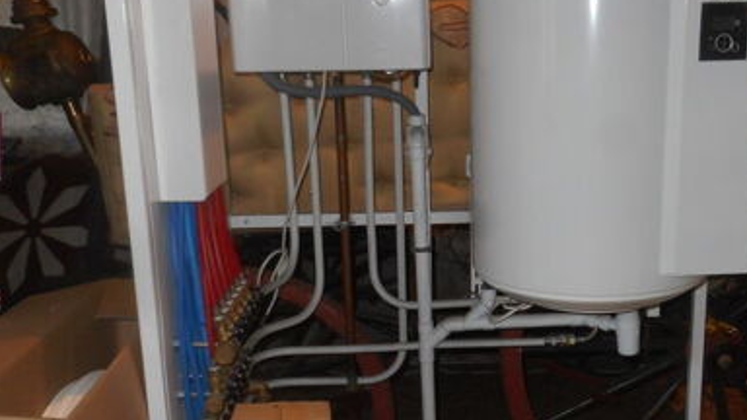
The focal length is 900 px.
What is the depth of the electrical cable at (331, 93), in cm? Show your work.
Opposite edges: (261, 79), (414, 102)
Actual size: about 38.2 cm
Size in pixels = sqrt((414 - 261)^2 + (102 - 79)^2) = 155 px
Depth = focal length * actual size / size in pixels = 900 * 38.2 / 155 = 221.8 cm
